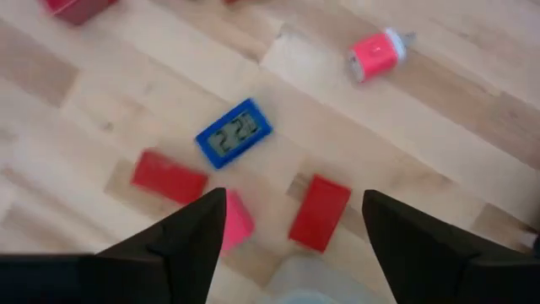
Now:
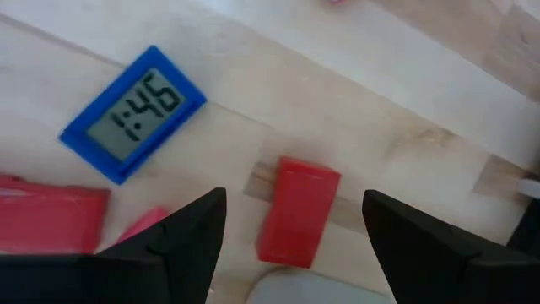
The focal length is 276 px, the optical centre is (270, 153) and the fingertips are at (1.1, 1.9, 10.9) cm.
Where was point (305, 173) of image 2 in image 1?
[328, 186]
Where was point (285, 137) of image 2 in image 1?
[319, 161]
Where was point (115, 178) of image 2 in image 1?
[215, 167]
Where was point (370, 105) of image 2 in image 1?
[382, 149]
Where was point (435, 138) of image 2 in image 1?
[434, 181]
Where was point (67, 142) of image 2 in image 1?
[198, 142]
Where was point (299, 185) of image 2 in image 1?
[321, 191]
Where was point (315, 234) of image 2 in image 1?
[330, 228]
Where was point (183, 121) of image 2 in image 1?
[257, 140]
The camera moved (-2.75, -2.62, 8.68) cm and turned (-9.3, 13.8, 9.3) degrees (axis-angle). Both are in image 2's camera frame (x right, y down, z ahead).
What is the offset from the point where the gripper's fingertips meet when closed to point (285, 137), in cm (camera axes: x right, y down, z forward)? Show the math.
Match in image 1: (319, 161)
Lens distortion: small
Without the rotation = (319, 161) rotated by (9.3, -13.8, -9.3) degrees = (249, 114)
Disparity in x = 249 - 285 = -36 px
Pixels from centre = 249 - 270 = -21 px
Depth = (focal length × move right - pixels from centre × move ahead) / disparity = (276 × (-2.75) - (-21) × 8.68) / (-36) = (-759 - (-182.28)) / (-36) = -576.72 / (-36) = 16.0 cm
Right of the camera = (x - centre x) × depth / focal length = (285 - 270) × 16.0 / 276 = 0.9 cm
Down from the camera = (y - centre y) × depth / focal length = (137 - 153) × 16.0 / 276 = -0.9 cm
Offset = (right, down, depth) - fingertips = (0.9, -0.9, 16.0) - (1.1, 1.9, 10.9) = (-0.2, -2.8, 5.1) cm
Is that point where the fingertips would close? no
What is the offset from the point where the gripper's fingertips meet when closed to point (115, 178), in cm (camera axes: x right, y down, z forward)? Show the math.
Match in image 1: (215, 167)
Lens distortion: small
Without the rotation = (215, 167) rotated by (9.3, -13.8, -9.3) degrees = (140, 137)
Disparity in y = 137 - 178 = -41 px
Pixels from centre = 137 - 153 = -16 px
Depth = (focal length × move down - pixels from centre × move ahead) / disparity = (276 × (-2.62) - (-16) × 8.68) / (-41) = (-723.12 - (-138.88)) / (-41) = -584.24 / (-41) = 14.2 cm
Right of the camera = (x - centre x) × depth / focal length = (115 - 270) × 14.2 / 276 = -8.0 cm
Down from the camera = (y - centre y) × depth / focal length = (178 - 153) × 14.2 / 276 = 1.3 cm
Offset = (right, down, depth) - fingertips = (-8.0, 1.3, 14.2) - (1.1, 1.9, 10.9) = (-9.1, -0.6, 3.3) cm
Is that point where the fingertips would close? no
